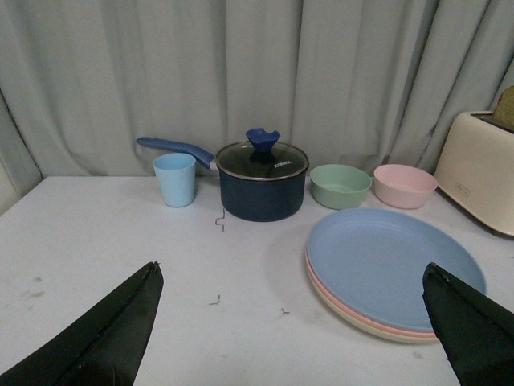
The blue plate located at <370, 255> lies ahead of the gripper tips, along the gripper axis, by 29.7 cm.
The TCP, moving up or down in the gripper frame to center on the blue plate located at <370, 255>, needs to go 24.7 cm down.
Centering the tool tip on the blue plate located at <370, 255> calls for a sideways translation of 16.3 cm to the right.
